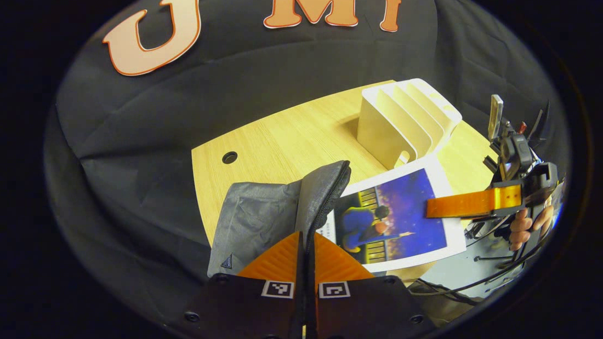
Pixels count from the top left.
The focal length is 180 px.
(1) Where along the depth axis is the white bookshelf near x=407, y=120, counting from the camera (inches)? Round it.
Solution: 17
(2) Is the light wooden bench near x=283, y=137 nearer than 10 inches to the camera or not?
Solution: no
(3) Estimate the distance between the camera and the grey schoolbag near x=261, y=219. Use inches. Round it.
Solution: 15
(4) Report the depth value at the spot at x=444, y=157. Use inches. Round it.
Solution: 19
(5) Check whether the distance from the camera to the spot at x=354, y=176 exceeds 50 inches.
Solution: no
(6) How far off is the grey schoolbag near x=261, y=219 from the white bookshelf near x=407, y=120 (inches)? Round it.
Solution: 19
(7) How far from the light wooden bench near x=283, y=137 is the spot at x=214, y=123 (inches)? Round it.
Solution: 11
